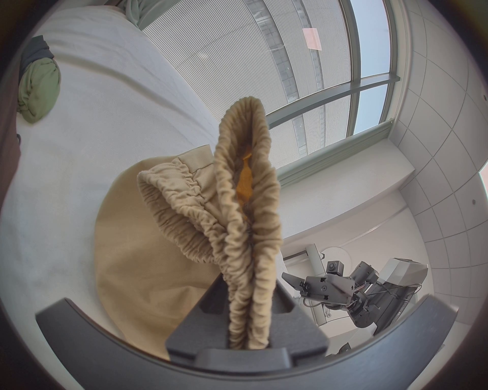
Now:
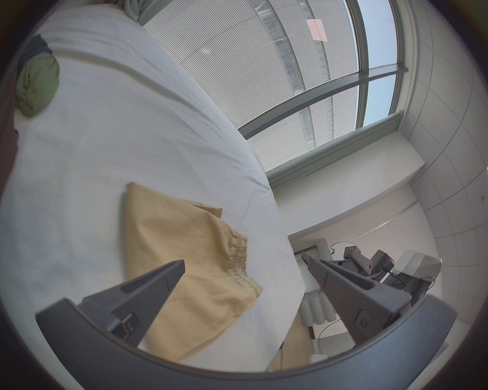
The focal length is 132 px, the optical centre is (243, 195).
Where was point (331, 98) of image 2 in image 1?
[324, 106]
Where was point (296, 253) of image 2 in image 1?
[285, 258]
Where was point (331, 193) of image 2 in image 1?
[321, 199]
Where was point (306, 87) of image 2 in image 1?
[299, 95]
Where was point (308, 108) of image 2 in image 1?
[301, 116]
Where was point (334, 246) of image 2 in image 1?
[324, 251]
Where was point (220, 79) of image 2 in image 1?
[215, 86]
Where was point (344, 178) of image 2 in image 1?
[334, 184]
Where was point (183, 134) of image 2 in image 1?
[176, 143]
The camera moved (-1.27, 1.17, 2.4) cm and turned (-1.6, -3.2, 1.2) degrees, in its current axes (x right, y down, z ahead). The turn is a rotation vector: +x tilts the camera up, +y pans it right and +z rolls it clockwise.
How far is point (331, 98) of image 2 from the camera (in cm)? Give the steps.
Match in image 1: (324, 106)
Lens distortion: too large to triangulate
Depth by eye ≈ 104.9 cm
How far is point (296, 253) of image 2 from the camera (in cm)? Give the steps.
Match in image 1: (285, 258)
Lens distortion: too large to triangulate
Depth by eye ≈ 219.0 cm
